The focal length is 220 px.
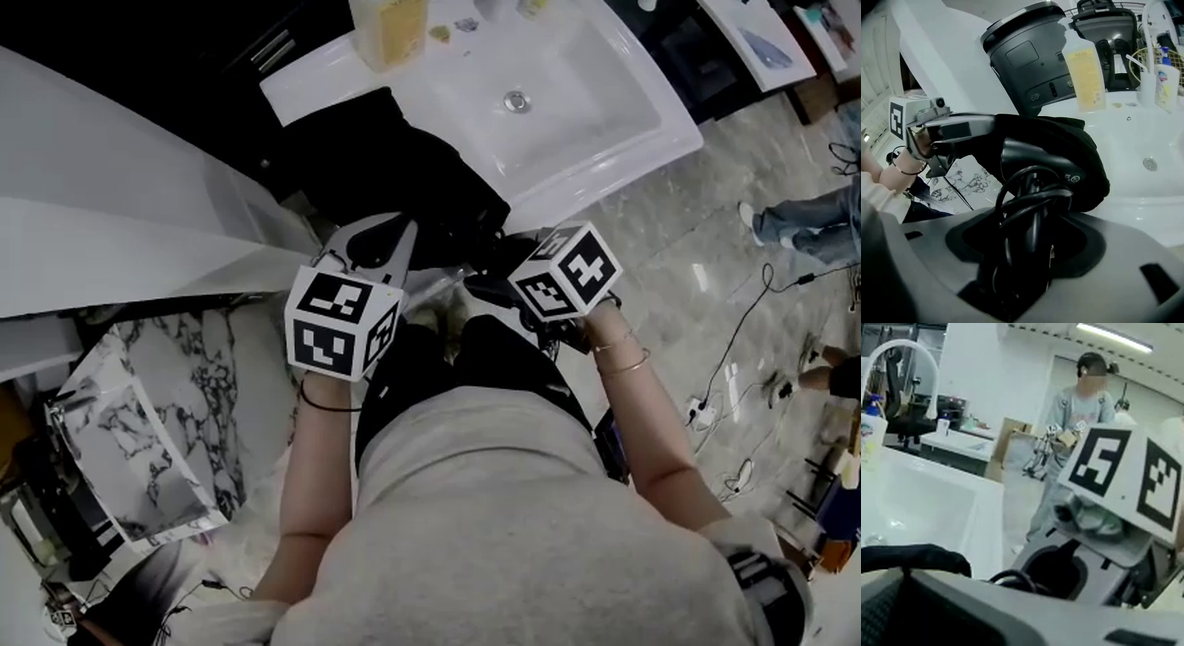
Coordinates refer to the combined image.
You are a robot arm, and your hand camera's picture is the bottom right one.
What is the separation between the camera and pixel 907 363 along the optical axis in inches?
165.32

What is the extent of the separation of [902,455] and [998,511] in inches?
14.99

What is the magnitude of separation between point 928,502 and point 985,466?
0.67 metres

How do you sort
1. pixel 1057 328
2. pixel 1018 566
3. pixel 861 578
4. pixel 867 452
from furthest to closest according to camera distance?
pixel 1057 328
pixel 867 452
pixel 1018 566
pixel 861 578

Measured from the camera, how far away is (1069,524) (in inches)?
8.53

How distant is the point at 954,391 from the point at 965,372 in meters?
0.46

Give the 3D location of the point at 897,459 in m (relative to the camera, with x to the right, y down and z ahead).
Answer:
(-0.380, -0.076, 0.620)

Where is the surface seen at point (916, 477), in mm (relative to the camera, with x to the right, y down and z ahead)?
(-305, -18, 613)

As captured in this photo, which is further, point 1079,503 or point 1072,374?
point 1072,374

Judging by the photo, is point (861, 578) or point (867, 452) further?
point (867, 452)

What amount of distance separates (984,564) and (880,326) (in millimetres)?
6228

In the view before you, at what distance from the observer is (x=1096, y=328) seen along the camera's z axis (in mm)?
3163

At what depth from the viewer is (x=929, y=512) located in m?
0.64

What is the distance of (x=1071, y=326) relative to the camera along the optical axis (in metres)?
3.96

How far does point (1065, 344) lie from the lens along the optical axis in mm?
4640

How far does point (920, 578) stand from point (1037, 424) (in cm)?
494.2

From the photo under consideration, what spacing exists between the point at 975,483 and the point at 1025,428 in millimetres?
4228

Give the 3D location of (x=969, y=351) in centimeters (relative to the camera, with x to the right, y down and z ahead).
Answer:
(-87.7, -274.2, 416.5)

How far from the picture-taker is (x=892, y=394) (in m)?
1.64

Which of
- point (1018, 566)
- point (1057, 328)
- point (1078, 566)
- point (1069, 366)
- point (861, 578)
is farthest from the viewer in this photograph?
point (1069, 366)

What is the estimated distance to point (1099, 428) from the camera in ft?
0.67

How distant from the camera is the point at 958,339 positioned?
4.07 meters

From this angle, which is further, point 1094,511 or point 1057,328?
point 1057,328
